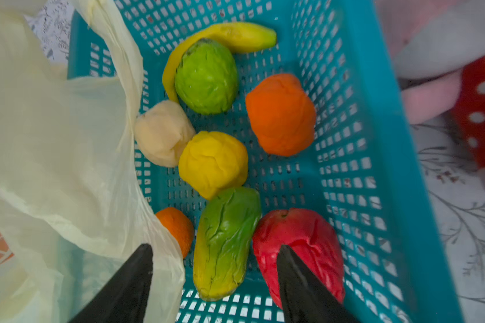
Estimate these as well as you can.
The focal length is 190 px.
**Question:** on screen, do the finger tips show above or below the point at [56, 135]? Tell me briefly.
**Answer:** The finger tips appear below the point at [56, 135] in the picture.

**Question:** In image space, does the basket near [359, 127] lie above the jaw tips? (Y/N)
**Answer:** Y.

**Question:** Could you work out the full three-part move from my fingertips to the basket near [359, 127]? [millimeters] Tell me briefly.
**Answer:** 88mm right, 45mm up and 45mm forward in the hand's frame.

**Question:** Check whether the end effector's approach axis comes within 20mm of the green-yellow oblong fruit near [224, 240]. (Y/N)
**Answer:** N

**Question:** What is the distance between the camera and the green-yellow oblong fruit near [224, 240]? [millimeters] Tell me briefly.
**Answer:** Close to 150mm.

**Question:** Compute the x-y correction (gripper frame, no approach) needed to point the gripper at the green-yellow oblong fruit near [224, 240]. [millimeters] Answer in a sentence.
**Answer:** The sideways and vertical offset from the gripper's axis to the green-yellow oblong fruit near [224, 240] is 9mm right and 42mm down.

